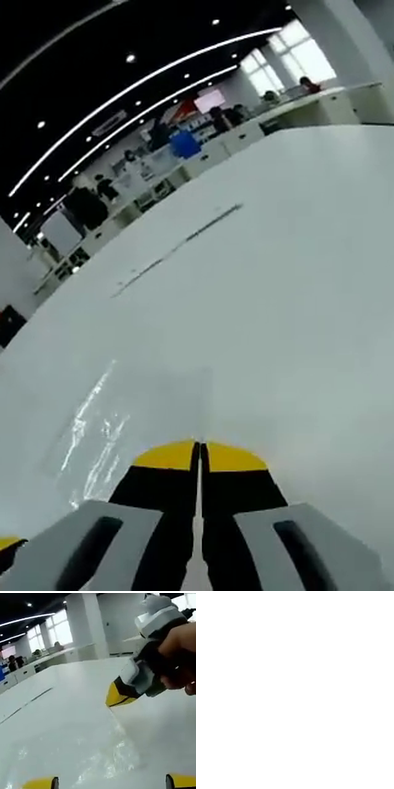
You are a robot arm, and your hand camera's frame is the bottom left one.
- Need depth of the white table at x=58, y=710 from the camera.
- 1.3 ft
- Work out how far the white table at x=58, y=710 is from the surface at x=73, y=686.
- 0.6 ft
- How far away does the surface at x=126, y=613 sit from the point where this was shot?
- 12.8 ft
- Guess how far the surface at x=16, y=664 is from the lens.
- 9.3 ft
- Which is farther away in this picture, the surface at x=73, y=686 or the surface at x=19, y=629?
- The surface at x=19, y=629
